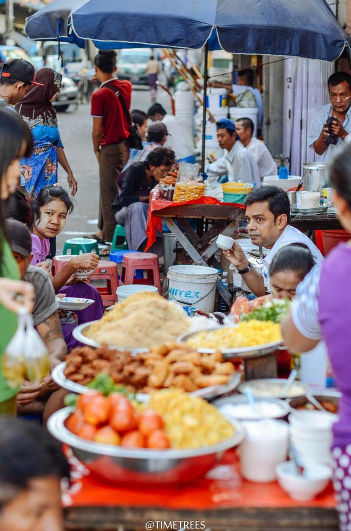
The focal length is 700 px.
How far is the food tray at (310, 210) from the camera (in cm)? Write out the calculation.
Edges: (290, 211), (328, 208)
True span ≈ 30.6 cm
Apparent span = sqrt((328 - 290)^2 + (211 - 208)^2) = 38 px
Depth = focal length * true span / apparent span = 700 * 30.6 / 38 = 563.7 cm
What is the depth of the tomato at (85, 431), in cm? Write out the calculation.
Edges: (79, 429), (95, 435)
True span ≈ 5.5 cm
Apparent span = sqrt((95 - 79)^2 + (435 - 429)^2) = 17 px
Depth = focal length * true span / apparent span = 700 * 5.5 / 17 = 226.5 cm
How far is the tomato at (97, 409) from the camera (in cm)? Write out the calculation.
Edges: (96, 396), (96, 426)
True span ≈ 10.0 cm
Apparent span = 426 - 396 = 30 px
Depth = focal length * true span / apparent span = 700 * 10.0 / 30 = 233.3 cm
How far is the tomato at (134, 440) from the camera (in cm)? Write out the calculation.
Edges: (121, 439), (144, 439)
True span ≈ 7.0 cm
Apparent span = 144 - 121 = 23 px
Depth = focal length * true span / apparent span = 700 * 7.0 / 23 = 213.0 cm
